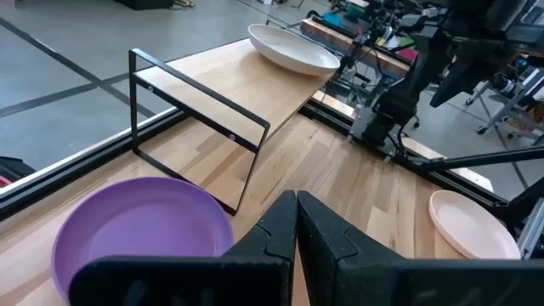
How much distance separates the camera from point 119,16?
2854 mm

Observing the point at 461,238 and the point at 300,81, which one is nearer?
the point at 300,81

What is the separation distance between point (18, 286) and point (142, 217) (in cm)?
13.2

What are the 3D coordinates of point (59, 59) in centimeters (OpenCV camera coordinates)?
(-157.3, -70.0, 199.6)

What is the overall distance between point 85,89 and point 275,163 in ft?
6.170

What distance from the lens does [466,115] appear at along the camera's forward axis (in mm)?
3844

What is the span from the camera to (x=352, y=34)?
1.691 m

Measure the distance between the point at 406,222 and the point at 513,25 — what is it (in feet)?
1.230

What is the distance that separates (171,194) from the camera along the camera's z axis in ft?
1.300

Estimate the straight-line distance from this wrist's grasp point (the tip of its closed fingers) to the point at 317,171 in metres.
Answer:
0.470

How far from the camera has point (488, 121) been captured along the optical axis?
378.5 cm

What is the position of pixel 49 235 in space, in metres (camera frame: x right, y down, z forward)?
(-0.261, 0.093, 0.318)

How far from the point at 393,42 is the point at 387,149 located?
50.39 inches

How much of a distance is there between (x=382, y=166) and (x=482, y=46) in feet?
1.332

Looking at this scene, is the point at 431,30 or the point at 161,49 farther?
the point at 161,49

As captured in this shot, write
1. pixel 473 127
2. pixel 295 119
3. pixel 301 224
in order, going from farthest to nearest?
pixel 473 127 → pixel 295 119 → pixel 301 224

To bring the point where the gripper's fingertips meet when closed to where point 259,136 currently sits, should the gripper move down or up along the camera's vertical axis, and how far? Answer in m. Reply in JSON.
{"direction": "up", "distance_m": 0.043}

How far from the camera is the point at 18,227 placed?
313mm

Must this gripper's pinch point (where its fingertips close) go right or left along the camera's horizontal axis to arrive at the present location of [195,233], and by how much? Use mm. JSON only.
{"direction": "left", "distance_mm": 117}

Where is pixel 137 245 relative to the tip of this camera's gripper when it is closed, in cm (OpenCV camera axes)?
(-18.0, 9.3, 23.1)

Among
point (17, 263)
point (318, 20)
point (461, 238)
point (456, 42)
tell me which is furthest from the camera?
point (318, 20)

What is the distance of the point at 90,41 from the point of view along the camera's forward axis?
232.3 centimetres

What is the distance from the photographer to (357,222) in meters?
0.498

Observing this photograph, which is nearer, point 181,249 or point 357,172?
point 181,249

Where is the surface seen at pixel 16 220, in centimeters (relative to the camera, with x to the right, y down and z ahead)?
(-30.0, 7.6, 31.8)

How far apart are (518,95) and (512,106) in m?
0.171

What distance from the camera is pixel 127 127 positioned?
1700 millimetres
